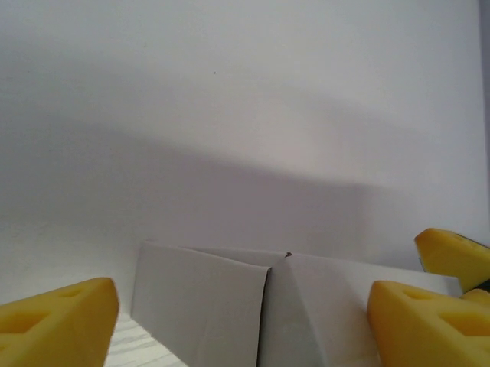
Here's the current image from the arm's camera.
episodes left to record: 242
<question>What two moves in the plane perpendicular to the gripper's axis would put the TCP in line with the box near (x=222, y=310)? No need to be exact. Write numbers in words.</question>
<answer>Left one centimetre and down one centimetre.</answer>
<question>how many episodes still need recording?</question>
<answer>there are 242 episodes left to record.</answer>
<question>Distance of the box near (x=222, y=310) from the lens? No need to be exact. Write numbers in words.</question>
<answer>Ten centimetres.</answer>
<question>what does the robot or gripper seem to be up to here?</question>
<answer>it looks like it's reaching in to grab or handle a pale box, though it's hard to be certain.</answer>
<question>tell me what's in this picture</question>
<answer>a close-up of a pale grey or white box in front of a plain pale surface, with yellow gripper fingertips at the bottom corners and another yellow piece at the right.</answer>
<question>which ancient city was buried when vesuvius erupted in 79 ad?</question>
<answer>pompeii (herculaneum was buried too)</answer>
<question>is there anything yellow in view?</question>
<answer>yes, there are yellow parts near the edges of the photo.</answer>
